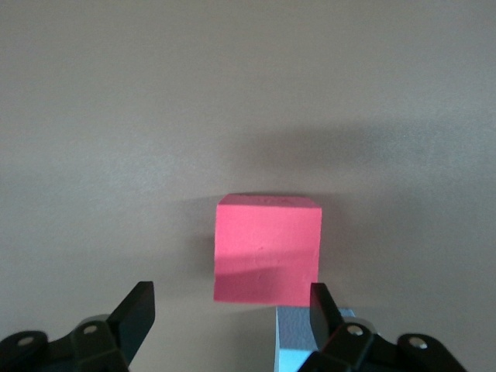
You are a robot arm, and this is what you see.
Query: What's the left/right, up/down, in/out move that gets the jaws onto the red block located at (267, 249) (m)? Roughly is fine.
Result: right 0.02, then up 0.03, then forward 0.01
